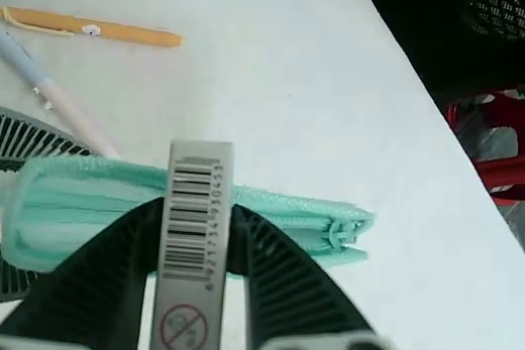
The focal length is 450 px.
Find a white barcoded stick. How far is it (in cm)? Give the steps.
Position in the image: (197, 264)
Edges: (157, 260), (225, 266)
Apparent size = √((225 - 157)² + (266 - 260)²) = 68 px
Actual size ≈ 1.7 cm
Distance from the camera = focal length · actual size / apparent size = 450 · 1.7 / 68 = 11.2 cm
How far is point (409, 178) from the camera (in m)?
0.46
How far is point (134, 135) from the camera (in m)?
0.35
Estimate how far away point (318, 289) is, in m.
0.09
